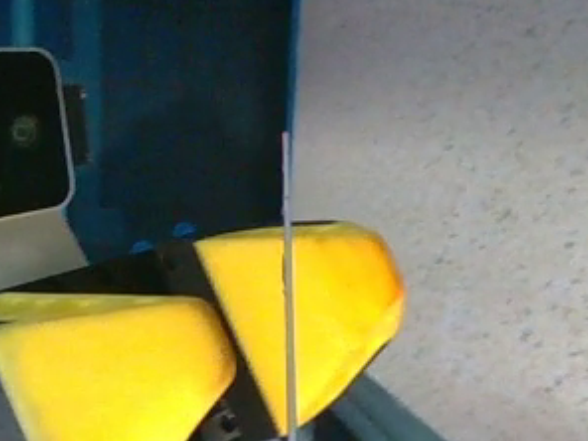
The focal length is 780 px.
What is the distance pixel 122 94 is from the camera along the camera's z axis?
2.400ft

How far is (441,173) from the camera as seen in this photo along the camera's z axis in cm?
40.2

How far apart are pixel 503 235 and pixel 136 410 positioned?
0.243 metres

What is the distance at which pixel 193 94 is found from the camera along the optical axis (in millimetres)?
749

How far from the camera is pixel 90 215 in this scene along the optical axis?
73.4 cm

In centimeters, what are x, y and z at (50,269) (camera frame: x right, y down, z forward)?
(-6.7, 1.4, 21.3)

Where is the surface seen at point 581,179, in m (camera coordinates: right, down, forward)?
(0.105, -0.015, 0.287)

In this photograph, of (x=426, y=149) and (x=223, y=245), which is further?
(x=426, y=149)

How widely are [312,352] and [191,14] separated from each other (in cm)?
61.3

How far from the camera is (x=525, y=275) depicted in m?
0.321

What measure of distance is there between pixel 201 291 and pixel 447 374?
0.716 ft

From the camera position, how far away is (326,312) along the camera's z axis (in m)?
0.177

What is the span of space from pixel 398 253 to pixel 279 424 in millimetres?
268

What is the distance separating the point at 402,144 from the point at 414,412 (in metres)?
0.152

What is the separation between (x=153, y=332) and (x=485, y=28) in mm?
279

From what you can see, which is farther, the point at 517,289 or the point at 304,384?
the point at 517,289

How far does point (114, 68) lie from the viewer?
727 mm

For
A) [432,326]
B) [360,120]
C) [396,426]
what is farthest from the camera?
[360,120]

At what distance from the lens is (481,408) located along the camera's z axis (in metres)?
0.350

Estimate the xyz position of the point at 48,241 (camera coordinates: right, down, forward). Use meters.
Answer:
(-0.068, 0.006, 0.214)

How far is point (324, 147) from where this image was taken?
0.606 m

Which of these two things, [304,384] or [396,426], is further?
[396,426]

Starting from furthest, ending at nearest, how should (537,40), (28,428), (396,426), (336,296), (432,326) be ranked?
1. (396,426)
2. (432,326)
3. (537,40)
4. (336,296)
5. (28,428)
